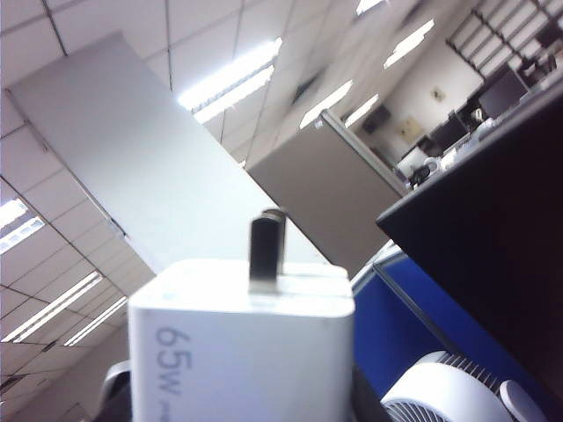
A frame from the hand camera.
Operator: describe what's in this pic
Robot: A tilted view of an office with a white block marked 65W close to the camera, grey and blue partition panels, a white fan, monitors in the background and ceiling lights overhead.
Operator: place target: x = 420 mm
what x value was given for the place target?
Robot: 420 mm
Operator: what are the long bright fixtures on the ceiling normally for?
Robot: lighting the room
Operator: Depth estimate for the fan at [440, 387], please.
Robot: That's 0.56 meters.
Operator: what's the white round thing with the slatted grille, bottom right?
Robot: looks like a fan
